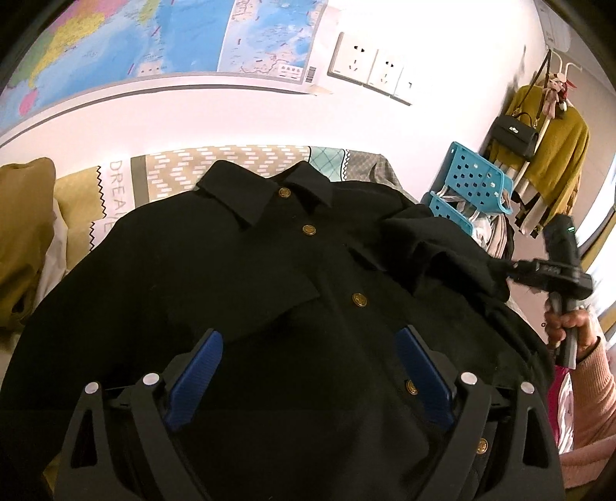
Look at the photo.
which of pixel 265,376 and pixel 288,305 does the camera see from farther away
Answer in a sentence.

Of the two, pixel 265,376 and pixel 288,305, the farther is pixel 288,305.

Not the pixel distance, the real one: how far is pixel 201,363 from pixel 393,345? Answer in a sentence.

In the real scene, pixel 201,363 and pixel 393,345 are separated by 16.5 centimeters, point to point.

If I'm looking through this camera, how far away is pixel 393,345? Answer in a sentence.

The picture puts pixel 393,345 at a depth of 19.4 centimeters.

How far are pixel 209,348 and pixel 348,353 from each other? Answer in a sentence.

The distance from pixel 209,348 to pixel 348,353 is 11.3 centimeters.

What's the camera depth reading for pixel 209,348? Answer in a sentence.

The range from the camera to pixel 209,348 is 9.6 centimeters.

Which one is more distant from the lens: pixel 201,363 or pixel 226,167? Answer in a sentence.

Of pixel 201,363 and pixel 226,167, the camera is farther from pixel 226,167.

